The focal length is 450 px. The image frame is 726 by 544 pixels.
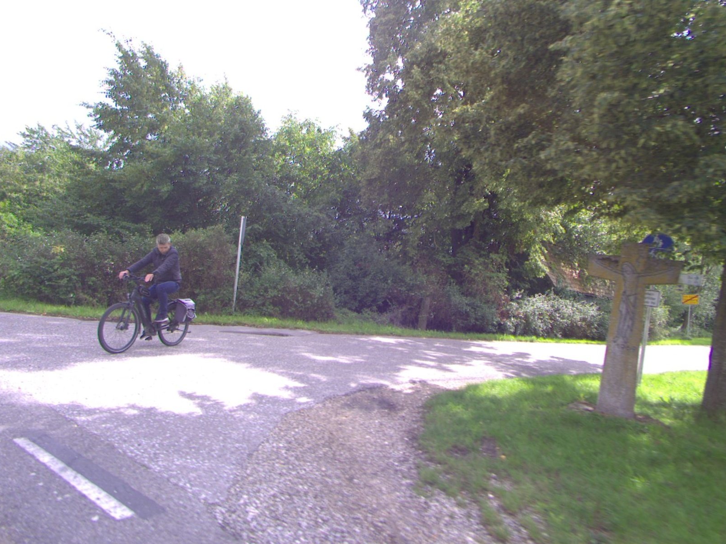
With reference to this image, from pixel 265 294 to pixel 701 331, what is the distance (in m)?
39.4

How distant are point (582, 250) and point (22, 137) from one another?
29098 mm

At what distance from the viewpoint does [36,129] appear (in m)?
22.4

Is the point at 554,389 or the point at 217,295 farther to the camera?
the point at 217,295

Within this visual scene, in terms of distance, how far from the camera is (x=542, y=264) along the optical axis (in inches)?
771

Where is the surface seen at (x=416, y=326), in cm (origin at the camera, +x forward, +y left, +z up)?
(1639, -196, -194)

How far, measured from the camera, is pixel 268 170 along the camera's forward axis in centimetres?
1603

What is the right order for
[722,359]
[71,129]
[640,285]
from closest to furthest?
[640,285] < [722,359] < [71,129]

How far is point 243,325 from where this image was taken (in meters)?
11.1

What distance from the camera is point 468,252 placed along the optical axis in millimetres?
18469

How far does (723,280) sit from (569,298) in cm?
1488

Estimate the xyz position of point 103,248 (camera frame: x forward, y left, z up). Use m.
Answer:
(11.19, 6.42, 0.57)

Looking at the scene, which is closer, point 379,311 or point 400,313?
point 400,313

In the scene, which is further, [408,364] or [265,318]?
[265,318]

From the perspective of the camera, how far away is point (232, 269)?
489 inches

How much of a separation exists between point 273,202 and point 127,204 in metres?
4.69

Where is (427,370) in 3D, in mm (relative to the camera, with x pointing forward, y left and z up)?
(8478, -1229, -1815)

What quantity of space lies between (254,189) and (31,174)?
46.2 feet

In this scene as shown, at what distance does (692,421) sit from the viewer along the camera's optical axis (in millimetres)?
5794

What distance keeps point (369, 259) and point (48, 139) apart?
1711 cm

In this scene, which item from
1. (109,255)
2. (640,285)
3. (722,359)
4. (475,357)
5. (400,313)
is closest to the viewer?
(640,285)

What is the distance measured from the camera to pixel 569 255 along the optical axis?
79.7ft

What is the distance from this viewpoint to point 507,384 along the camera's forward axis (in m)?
7.77
